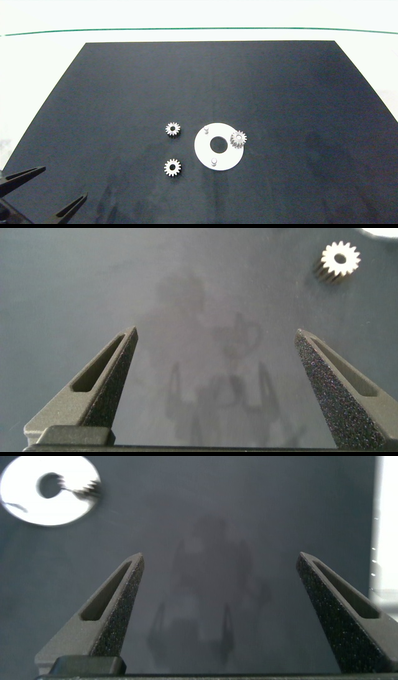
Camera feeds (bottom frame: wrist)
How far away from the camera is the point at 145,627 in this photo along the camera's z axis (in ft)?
1.007

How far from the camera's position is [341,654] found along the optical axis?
84 millimetres

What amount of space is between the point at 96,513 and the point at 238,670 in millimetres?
341

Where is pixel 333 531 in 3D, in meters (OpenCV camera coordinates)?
(0.250, -0.071, 0.380)

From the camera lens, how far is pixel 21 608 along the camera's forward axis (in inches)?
11.51

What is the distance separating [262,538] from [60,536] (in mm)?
335

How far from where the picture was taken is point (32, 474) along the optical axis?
0.331 metres

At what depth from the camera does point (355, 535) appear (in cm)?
38.4

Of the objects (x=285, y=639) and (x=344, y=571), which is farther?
(x=344, y=571)

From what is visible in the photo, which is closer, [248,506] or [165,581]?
[165,581]

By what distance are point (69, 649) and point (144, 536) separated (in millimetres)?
288

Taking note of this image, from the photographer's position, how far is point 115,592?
91mm

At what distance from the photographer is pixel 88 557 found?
0.318m

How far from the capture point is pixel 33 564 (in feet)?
1.008

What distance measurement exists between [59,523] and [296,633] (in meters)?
0.424

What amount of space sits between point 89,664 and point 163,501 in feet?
1.083

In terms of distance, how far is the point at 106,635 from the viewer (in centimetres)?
7.5

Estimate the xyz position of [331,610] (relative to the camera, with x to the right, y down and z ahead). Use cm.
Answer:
(5.9, 1.9, 9.1)

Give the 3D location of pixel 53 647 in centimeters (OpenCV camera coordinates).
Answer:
(-4.8, 2.6, 6.5)

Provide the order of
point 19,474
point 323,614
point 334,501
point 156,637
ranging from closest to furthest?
point 323,614 < point 156,637 < point 19,474 < point 334,501

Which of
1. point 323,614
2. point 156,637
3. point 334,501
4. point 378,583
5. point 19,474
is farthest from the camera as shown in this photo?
point 334,501
